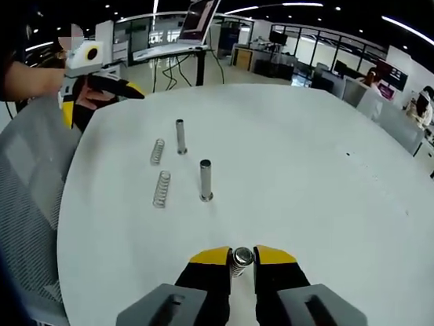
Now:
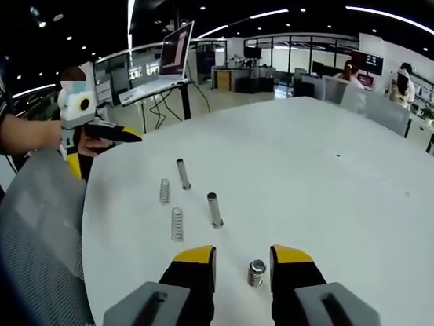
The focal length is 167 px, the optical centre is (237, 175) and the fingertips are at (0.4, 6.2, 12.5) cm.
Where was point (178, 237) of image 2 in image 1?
[160, 203]
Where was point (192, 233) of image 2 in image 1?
[176, 202]
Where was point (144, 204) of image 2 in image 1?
[133, 163]
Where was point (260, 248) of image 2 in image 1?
[246, 233]
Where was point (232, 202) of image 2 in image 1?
[226, 174]
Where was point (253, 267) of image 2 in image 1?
[236, 256]
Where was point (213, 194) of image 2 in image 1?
[208, 161]
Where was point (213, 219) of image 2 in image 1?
[202, 190]
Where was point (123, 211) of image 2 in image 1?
[110, 167]
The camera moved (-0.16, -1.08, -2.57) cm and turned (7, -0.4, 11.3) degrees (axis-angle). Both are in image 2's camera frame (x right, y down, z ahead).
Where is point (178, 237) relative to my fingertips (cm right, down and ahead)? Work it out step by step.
Match in image 1: (160, 203)
Lens distortion: small
With the camera's turn undone = (160, 203) rotated by (-7, 0.4, -11.3) degrees = (168, 239)
Disparity in x = 168 - 178 = -10 px
Pixels from centre = 168 - 237 = -69 px
Depth = (focal length * move right - pixels from centre * move ahead) / disparity = (167 * (-0.16) - (-69) * (-2.57)) / (-10) = (-26.72 - 177.33) / (-10) = -204.05 / (-10) = 20.4 cm
Right of the camera ≈ -7.9 cm
Down from the camera ≈ 8.2 cm
Offset = (right, down, depth) - fingertips = (-7.9, 8.2, 20.4) - (0.4, 6.2, 12.5) = (-8.3, 2.0, 7.9) cm
Between the fingers? no
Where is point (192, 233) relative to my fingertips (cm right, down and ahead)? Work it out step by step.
Match in image 1: (176, 202)
Lens distortion: small
With the camera's turn undone = (176, 202) rotated by (-7, 0.4, -11.3) degrees = (184, 235)
Disparity in x = 184 - 192 = -8 px, too small to triangulate
Depth by eye ≈ 21.8 cm
Right of the camera ≈ -6.3 cm
Down from the camera ≈ 8.1 cm
Offset = (right, down, depth) - fingertips = (-6.3, 8.1, 21.8) - (0.4, 6.2, 12.5) = (-6.7, 1.9, 9.3) cm
Between the fingers? no
